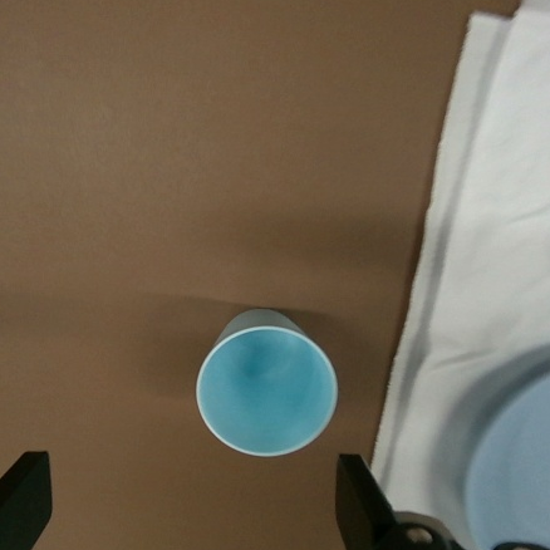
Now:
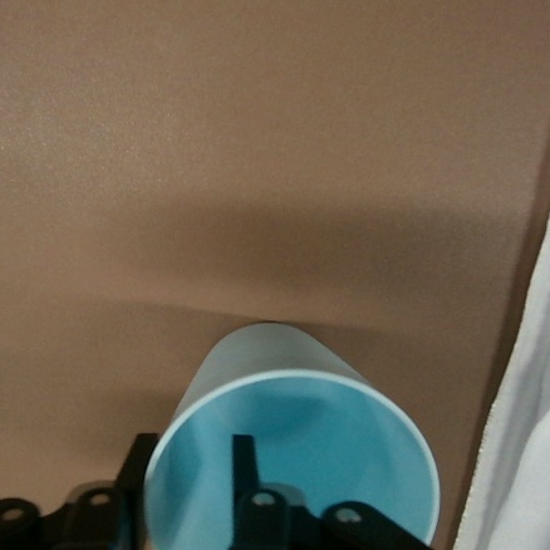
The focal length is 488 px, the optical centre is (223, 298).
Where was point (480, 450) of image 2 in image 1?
[389, 386]
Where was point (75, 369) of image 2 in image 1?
[148, 333]
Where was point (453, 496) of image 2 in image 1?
[373, 414]
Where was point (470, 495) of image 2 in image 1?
[383, 413]
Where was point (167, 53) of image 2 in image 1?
[205, 156]
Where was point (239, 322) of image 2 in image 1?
[244, 306]
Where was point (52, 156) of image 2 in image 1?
[139, 211]
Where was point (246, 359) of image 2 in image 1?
[246, 322]
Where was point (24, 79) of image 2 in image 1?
[126, 169]
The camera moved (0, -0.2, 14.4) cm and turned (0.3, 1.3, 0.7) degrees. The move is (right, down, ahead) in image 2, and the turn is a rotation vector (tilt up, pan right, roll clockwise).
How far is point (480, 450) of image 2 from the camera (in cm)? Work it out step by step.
In image 1: (389, 386)
Lens distortion: small
Without the rotation = (389, 386) rotated by (-0.3, -1.3, -0.7) degrees = (378, 386)
Disparity in x = 378 - 480 = -102 px
Pixels from centre = 378 - 223 = 155 px
Depth = (focal length * move right - pixels from centre * move ahead) / disparity = (488 * 0 - 155 * 14.4) / (-102) = (0 - 2232) / (-102) = -2232 / (-102) = 21.9 cm
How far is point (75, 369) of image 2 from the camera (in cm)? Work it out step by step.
In image 1: (148, 333)
Lens distortion: small
Without the rotation = (148, 333) rotated by (-0.3, -1.3, -0.7) degrees = (137, 337)
Disparity in x = 137 - 75 = 62 px
Pixels from centre = 137 - 223 = -86 px
Depth = (focal length * move right - pixels from centre * move ahead) / disparity = (488 * 0 - (-86) * 14.4) / 62 = (0 - (-1238.4)) / 62 = 1238.4 / 62 = 20.0 cm
